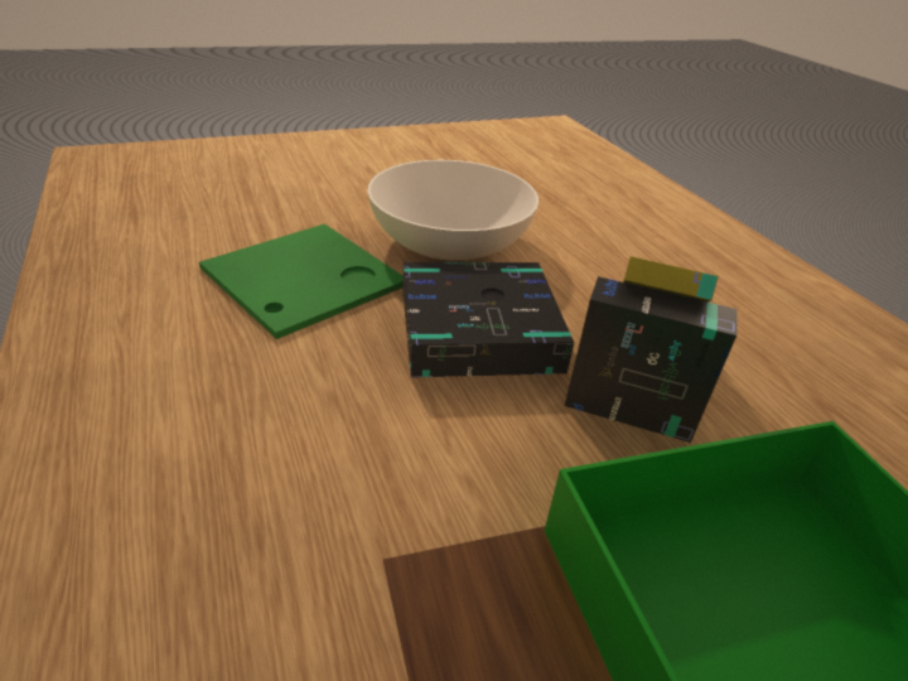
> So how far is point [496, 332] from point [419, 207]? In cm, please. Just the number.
30
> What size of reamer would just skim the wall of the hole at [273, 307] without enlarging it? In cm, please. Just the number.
2
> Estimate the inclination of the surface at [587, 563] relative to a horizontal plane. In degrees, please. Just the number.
90
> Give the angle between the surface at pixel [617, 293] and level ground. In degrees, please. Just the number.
0
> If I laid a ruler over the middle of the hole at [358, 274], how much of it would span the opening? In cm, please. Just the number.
4
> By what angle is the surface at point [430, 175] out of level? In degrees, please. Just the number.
70
